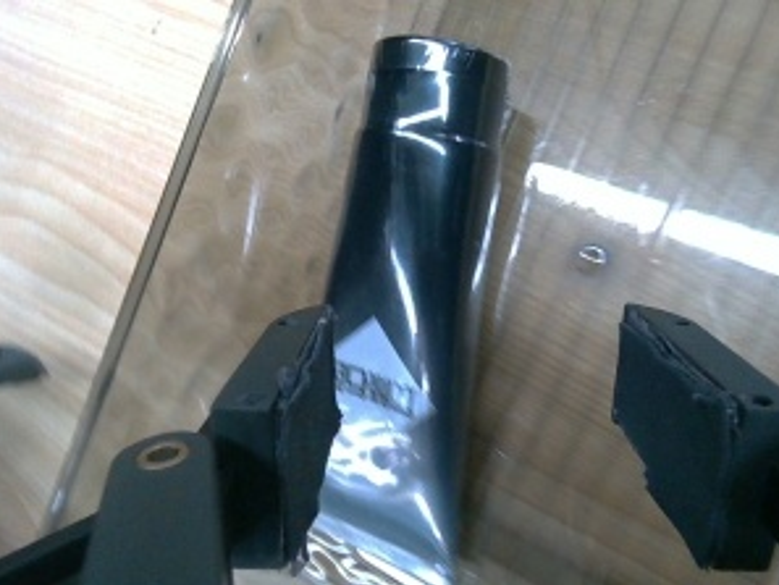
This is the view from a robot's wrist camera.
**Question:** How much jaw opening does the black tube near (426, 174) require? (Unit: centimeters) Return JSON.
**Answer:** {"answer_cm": 3.9}

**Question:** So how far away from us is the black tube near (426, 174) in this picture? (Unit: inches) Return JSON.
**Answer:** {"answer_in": 5.7}

